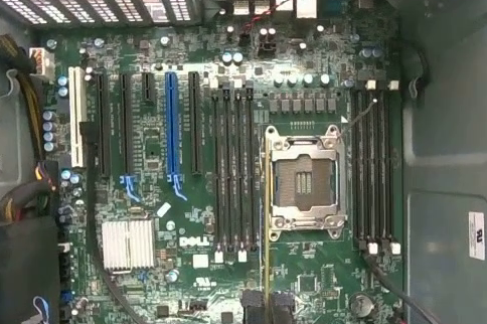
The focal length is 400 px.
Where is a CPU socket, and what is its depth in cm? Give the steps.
Pixel: (306, 165)
Edge pixels: (305, 136), (308, 229)
Apparent size = sqrt((308 - 305)^2 + (229 - 136)^2) = 93 px
Actual size ≈ 8.4 cm
Distance from the camera = focal length * actual size / apparent size = 400 * 8.4 / 93 = 36.1 cm
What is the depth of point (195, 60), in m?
0.355
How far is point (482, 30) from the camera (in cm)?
24.6
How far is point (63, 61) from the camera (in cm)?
35.2
